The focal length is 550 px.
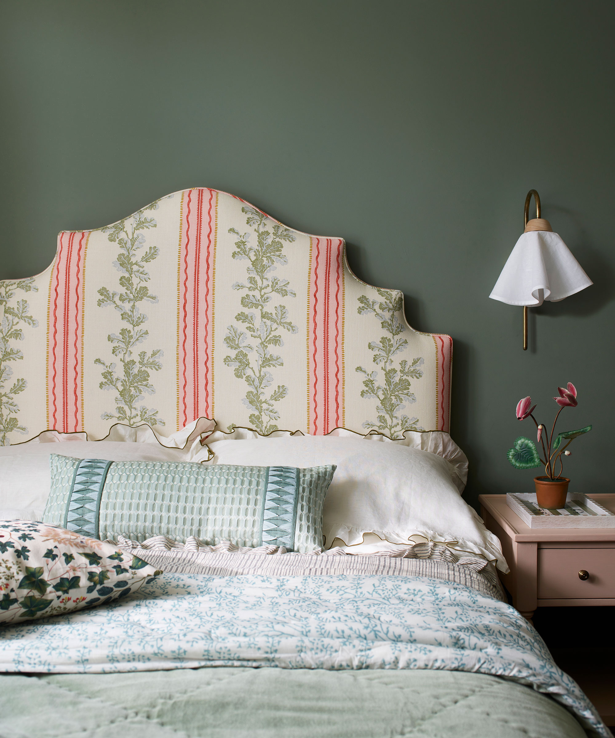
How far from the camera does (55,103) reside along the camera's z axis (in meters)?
2.07

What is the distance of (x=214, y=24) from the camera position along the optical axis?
2.05 m

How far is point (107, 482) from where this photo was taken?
150 centimetres

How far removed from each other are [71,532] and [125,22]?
191 cm

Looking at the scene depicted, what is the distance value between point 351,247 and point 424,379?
1.85ft

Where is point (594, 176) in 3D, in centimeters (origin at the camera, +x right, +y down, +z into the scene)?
(106, -72, 203)

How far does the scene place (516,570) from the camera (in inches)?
61.6

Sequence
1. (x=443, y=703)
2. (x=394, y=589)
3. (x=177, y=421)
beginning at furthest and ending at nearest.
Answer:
(x=177, y=421) → (x=394, y=589) → (x=443, y=703)

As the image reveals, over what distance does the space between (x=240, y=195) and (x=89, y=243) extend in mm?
580

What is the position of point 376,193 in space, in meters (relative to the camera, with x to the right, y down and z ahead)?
(0.26, -0.66, 2.05)

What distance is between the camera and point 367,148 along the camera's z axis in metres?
2.05

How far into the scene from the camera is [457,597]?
105cm

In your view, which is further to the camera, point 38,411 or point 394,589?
point 38,411

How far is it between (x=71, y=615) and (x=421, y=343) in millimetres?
1393

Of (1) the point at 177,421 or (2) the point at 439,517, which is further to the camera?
(1) the point at 177,421

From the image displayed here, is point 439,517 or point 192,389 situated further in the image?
point 192,389

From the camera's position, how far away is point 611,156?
203 centimetres

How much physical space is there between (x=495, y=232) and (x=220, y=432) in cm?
125

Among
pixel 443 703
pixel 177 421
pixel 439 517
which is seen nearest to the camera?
pixel 443 703

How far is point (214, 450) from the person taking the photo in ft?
6.06

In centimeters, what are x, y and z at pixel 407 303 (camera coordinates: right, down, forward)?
(37, -25, 205)

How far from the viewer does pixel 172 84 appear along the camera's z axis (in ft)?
6.78

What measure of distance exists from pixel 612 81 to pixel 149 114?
1.73 metres
